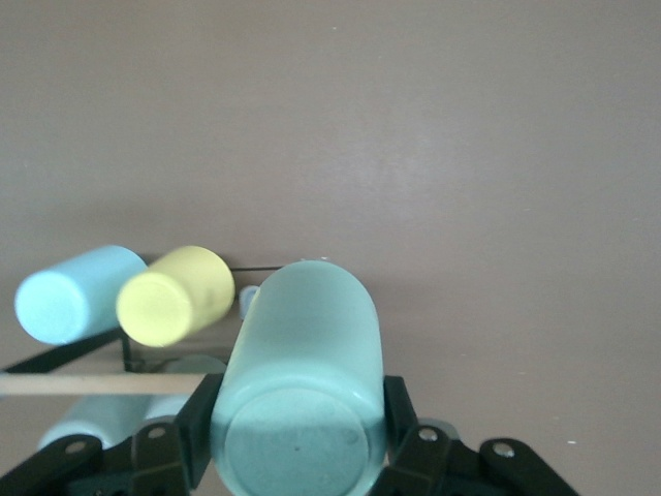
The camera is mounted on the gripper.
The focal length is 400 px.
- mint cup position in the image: (305,351)
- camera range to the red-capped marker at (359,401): Red-capped marker not found.
